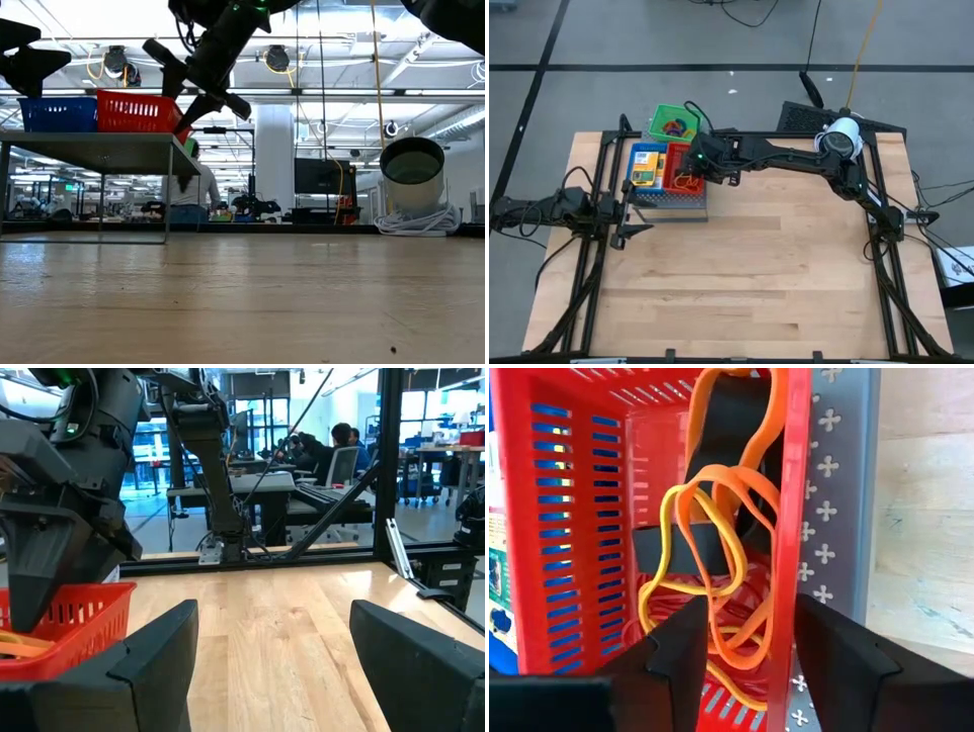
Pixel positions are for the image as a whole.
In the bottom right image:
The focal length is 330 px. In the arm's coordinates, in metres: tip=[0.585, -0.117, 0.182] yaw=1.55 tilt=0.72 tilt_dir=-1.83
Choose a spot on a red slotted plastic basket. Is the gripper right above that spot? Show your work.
Red slotted plastic basket: pixel (585, 499)
Where the gripper would land: (881, 543)
Gap right in the picture ≈ -0.103 m
Gap up in the picture ≈ 0.032 m
Picture right, in the arm's axes = (cos(yaw), sin(yaw)) = (cos(1.55), sin(1.55)) = (0.021, 1.000)
Picture up, in the arm's axes = (-sin(yaw), cos(yaw)) = (-1.000, 0.021)
Move = gap right × picture right + gap up × picture up = -0.103 × (0.021, 1.000) + 0.032 × (-1.000, 0.021) = (-0.034, -0.102) m
Target = tip + move = (0.585, -0.117) + (-0.034, -0.102) = (0.551, -0.219) m
Distance to move = √((-0.034)² + (-0.102)²) = 0.108 m
Lined up (within 0.02 m)? 0.108 ≥ 0.02, so no
